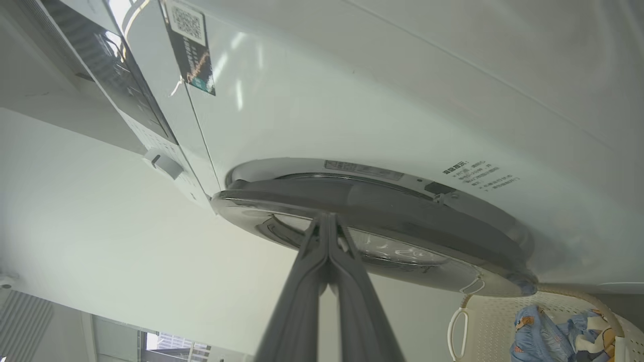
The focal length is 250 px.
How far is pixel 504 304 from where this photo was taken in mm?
501

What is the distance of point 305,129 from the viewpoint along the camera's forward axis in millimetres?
154

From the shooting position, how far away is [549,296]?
0.401 m

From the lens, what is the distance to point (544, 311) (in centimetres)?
44.6

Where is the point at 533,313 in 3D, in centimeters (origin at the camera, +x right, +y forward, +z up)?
(41.0, 45.4, -25.6)

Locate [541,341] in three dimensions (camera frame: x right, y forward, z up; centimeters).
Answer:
(40.3, 42.3, -29.1)

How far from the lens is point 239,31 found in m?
0.113

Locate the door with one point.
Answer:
(402, 211)

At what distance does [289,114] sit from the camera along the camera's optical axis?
0.150 meters

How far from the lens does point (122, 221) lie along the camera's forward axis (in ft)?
3.693

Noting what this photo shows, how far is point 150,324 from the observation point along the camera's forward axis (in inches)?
50.93
